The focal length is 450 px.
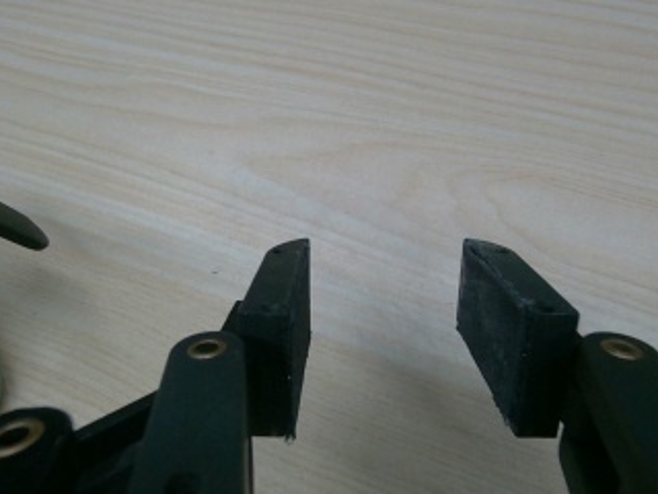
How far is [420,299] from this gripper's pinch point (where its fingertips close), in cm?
3.1

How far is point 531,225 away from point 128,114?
0.543ft

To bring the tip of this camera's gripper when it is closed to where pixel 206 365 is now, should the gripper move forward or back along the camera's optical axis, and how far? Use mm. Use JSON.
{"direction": "back", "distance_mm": 46}

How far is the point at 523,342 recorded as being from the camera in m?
0.071

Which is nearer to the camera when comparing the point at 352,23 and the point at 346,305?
the point at 346,305

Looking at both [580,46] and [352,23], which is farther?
[352,23]

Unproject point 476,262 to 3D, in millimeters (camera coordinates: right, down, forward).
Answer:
(30, 3, 91)

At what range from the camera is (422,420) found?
4.77 inches

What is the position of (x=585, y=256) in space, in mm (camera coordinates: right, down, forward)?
(81, 3, 138)

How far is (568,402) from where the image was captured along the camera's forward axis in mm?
71

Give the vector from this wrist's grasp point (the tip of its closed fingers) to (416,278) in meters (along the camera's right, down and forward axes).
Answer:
(0.014, 0.004, 0.029)

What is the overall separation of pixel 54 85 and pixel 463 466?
0.736 feet

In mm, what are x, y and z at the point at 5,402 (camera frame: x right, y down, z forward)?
(-97, 47, 138)

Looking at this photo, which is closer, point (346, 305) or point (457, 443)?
point (457, 443)

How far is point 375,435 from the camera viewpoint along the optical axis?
12.1 cm

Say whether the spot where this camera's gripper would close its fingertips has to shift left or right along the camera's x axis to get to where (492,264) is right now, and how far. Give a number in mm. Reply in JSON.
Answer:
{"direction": "right", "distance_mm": 19}

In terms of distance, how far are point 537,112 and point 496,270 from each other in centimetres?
11.2

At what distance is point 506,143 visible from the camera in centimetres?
16.2

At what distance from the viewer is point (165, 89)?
196 mm

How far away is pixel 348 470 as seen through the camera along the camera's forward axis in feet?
0.386

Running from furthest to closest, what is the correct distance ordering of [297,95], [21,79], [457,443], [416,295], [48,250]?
[21,79] → [297,95] → [48,250] → [416,295] → [457,443]

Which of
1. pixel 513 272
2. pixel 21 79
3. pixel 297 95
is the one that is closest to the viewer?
pixel 513 272

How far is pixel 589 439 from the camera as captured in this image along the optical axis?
0.065 metres

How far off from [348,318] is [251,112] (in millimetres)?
97

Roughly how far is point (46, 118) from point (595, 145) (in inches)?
8.73

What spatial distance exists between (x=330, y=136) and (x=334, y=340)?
0.080 metres

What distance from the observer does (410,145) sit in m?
0.167
